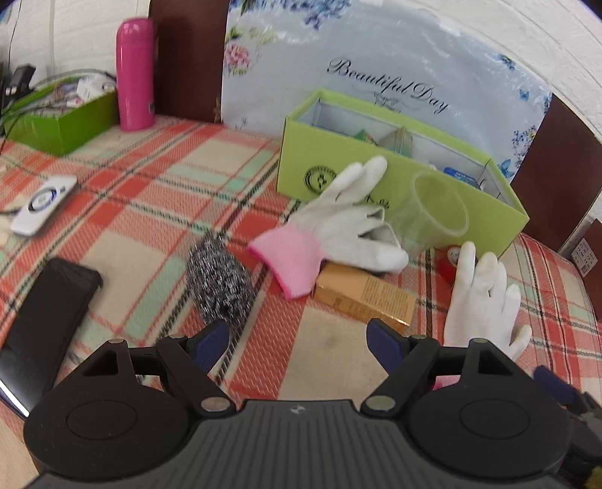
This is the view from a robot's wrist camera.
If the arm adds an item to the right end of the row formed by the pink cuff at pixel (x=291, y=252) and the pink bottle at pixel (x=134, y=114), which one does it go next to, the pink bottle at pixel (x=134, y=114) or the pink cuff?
The pink cuff.

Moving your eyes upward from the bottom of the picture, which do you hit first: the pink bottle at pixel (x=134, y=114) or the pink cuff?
The pink cuff.

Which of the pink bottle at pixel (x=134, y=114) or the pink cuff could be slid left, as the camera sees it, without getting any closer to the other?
The pink bottle.

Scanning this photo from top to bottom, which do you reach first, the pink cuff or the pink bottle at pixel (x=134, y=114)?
The pink bottle.

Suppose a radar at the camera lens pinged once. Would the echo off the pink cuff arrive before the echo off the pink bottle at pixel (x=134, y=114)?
Yes.

